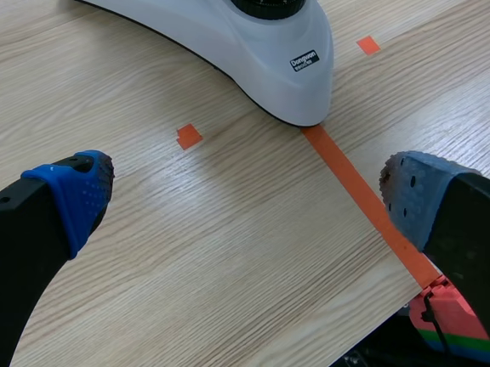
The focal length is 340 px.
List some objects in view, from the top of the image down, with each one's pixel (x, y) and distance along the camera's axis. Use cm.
1. red plastic object: [367, 44], 34.5 cm
2. red plastic object: [188, 136], 29.2 cm

